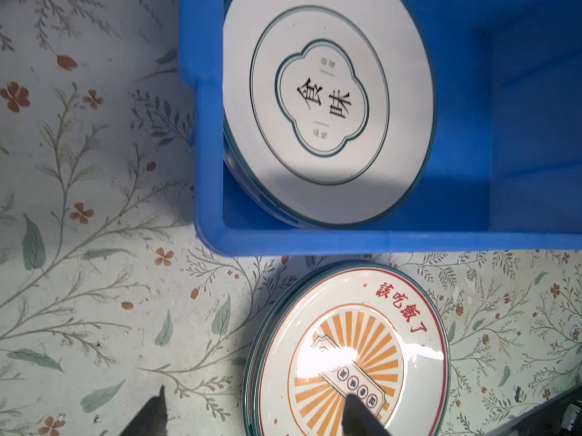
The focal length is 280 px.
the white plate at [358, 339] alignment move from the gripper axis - 4.0 in to the right, then 3.9 in down
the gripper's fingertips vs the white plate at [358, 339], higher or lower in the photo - lower
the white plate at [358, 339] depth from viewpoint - 10.3 in
